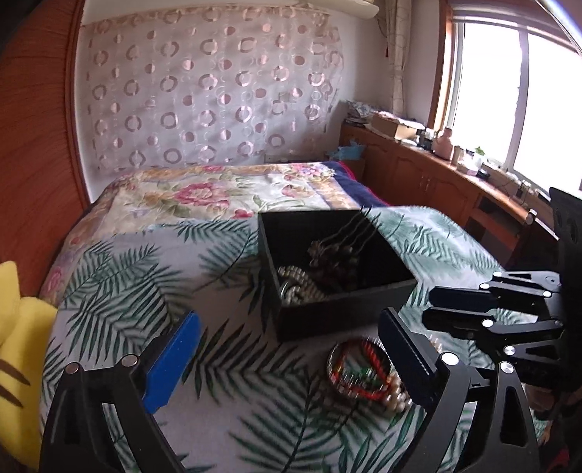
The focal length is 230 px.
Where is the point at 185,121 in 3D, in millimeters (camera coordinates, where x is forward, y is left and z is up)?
(1615, 865, 956)

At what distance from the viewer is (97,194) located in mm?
1570

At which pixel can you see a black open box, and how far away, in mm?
(339,315), 179 mm

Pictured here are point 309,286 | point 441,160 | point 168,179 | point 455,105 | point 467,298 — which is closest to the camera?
point 467,298

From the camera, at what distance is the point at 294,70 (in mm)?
1640

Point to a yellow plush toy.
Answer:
(10, 353)

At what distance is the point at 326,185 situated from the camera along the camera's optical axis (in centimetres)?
123.0

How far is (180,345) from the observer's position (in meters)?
0.081

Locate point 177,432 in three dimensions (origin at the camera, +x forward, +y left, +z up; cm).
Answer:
(10.8, 8.3, -14.1)

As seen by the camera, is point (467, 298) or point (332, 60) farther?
point (332, 60)

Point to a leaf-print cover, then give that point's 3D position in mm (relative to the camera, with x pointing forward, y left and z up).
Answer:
[139,292], at (209, 165, -59)

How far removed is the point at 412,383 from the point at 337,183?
4.170ft

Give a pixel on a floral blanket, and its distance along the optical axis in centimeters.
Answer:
(214, 194), 103.6 centimeters

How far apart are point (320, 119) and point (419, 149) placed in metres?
0.955

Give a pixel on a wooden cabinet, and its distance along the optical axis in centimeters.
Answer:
(423, 175), 134.5 centimeters

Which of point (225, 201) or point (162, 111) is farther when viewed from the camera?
point (162, 111)

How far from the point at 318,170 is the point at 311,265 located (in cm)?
123.0

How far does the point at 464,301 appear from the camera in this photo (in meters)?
0.138

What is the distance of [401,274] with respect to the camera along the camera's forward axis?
0.204 meters

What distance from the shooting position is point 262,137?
1.941 meters

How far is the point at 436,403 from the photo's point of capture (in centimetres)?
4.4

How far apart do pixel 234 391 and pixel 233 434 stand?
0.036 meters
